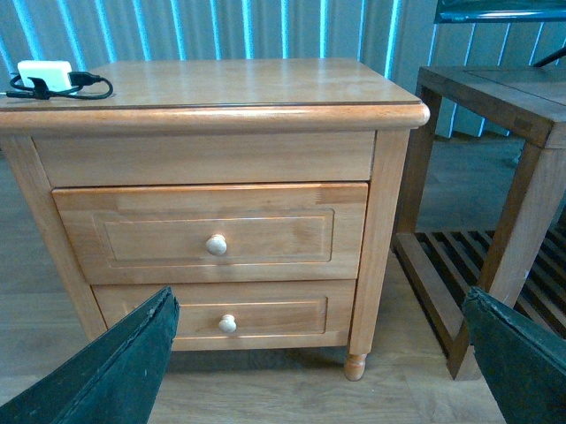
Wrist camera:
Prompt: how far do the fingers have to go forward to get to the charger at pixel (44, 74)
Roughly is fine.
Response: About 0.33 m

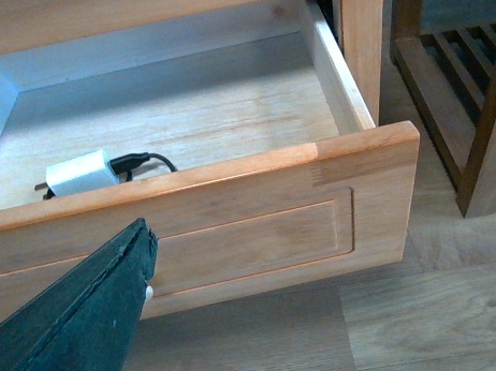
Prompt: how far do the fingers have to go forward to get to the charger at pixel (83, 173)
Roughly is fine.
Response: About 0.21 m

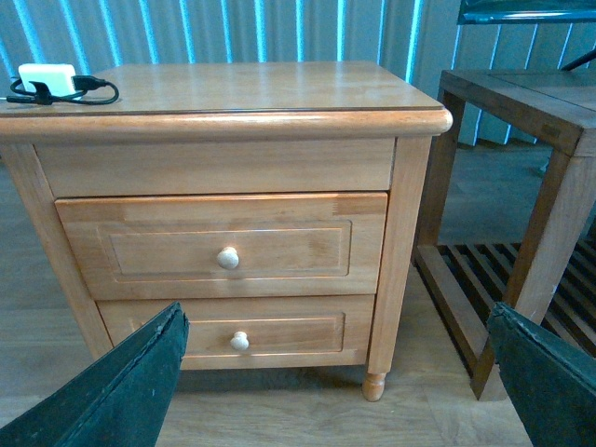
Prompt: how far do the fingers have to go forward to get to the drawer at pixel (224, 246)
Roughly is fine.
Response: About 0.29 m

